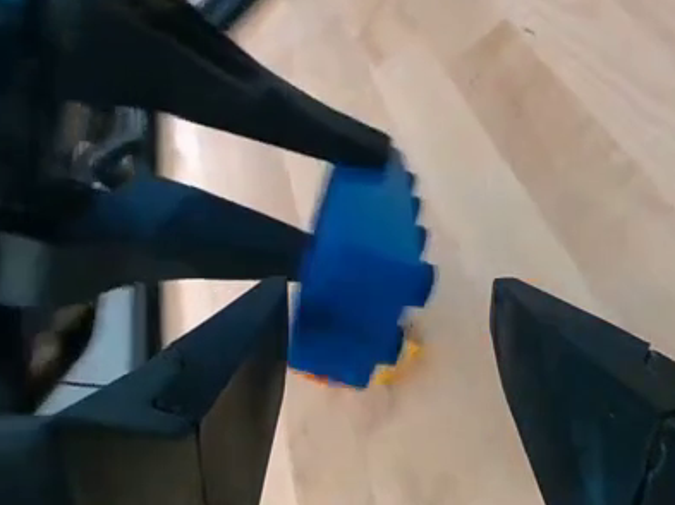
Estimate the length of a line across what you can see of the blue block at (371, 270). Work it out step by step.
Actual size ≈ 2.5 cm
Opposite edges: (306, 251), (431, 287)
Size in pixels = √((431 - 306)² + (287 - 251)²) = 130 px
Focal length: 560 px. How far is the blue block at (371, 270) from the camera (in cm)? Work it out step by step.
Distance = focal length × actual size / size in pixels = 560 × 2.5 / 130 = 10.8 cm
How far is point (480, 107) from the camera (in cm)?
32.9
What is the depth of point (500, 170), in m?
0.301
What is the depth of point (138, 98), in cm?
12.5
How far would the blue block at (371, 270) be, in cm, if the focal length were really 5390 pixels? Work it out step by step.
Distance = focal length × actual size / size in pixels = 5390 × 2.5 / 130 = 103.7 cm
